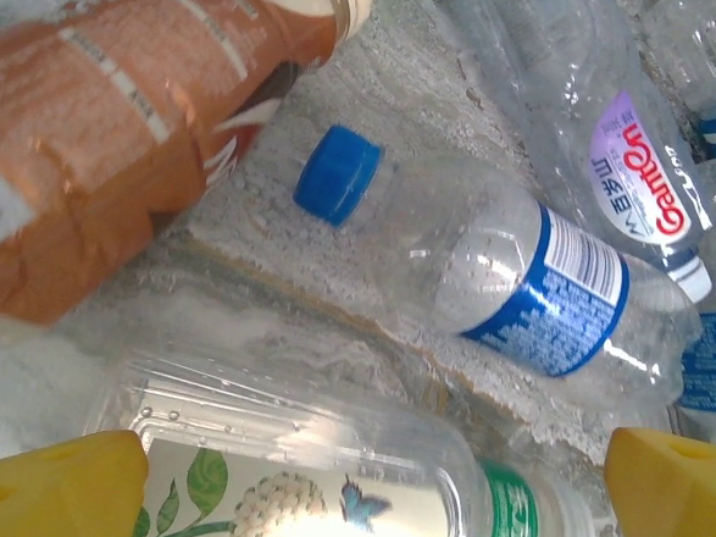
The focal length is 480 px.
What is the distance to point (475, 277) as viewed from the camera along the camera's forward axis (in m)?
0.149

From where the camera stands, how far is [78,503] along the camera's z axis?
0.245 feet

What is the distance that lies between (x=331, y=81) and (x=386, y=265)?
0.278 ft

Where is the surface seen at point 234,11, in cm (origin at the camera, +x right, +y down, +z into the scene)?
(-3.3, -7.0, 13.1)

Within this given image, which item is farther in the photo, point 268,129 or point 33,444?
point 268,129

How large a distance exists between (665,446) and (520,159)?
17.1 centimetres

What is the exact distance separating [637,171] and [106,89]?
0.185m

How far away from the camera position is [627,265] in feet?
0.548

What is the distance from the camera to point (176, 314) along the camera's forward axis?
0.158m

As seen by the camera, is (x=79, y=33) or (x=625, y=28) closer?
(x=79, y=33)

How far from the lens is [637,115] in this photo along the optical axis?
18.7cm

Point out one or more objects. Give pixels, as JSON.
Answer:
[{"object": "clear bottle", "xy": [311, 466]}]

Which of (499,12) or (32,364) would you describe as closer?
(32,364)

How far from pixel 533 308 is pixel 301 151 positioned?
0.102 metres

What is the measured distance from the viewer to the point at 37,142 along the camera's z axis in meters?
0.095

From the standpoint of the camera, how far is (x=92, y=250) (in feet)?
0.361

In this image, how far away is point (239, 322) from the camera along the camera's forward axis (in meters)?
0.165

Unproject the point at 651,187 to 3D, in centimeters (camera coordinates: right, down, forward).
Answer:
(11.7, -3.2, 18.8)
